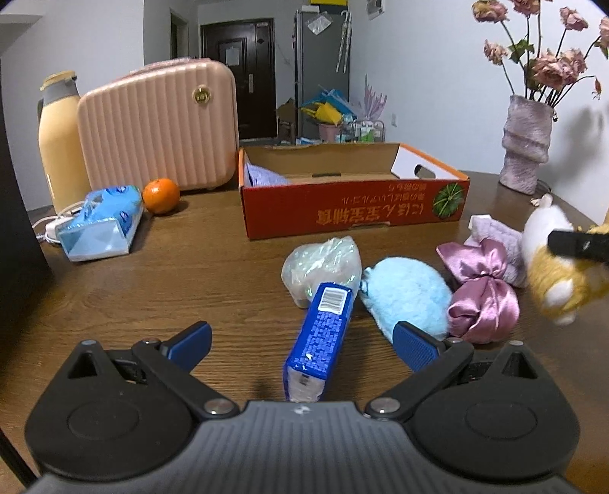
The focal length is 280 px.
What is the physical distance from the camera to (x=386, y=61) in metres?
1.63

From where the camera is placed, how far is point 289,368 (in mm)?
140

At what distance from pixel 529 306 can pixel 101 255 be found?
51.8 cm

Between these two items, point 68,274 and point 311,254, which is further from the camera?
point 68,274

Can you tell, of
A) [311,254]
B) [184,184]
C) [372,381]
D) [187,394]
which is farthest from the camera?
[184,184]

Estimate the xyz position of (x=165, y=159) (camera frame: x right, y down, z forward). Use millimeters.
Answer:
(-236, -161, 427)

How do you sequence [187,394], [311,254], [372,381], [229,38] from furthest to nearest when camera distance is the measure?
[229,38] > [311,254] > [372,381] > [187,394]

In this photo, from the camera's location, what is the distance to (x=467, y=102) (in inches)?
37.26

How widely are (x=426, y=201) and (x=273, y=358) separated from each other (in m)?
0.29

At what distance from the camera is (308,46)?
2.30 meters

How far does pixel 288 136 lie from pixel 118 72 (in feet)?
8.50

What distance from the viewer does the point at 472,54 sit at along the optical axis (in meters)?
0.81

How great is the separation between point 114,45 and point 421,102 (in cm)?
259.1

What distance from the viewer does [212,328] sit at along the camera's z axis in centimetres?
22.6

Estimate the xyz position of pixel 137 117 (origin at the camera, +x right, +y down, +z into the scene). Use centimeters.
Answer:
(-27.5, -22.6, 37.4)

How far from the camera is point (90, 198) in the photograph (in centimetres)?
33.2

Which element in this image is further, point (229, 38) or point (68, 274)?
point (229, 38)

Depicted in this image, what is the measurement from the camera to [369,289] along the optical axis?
0.22 m

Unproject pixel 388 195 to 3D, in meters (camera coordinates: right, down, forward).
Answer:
(0.106, -0.072, 0.340)

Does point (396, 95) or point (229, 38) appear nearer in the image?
point (396, 95)

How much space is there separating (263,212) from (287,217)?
0.03 m

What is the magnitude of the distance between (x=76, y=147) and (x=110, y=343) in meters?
0.44

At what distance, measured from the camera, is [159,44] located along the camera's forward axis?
2029 millimetres
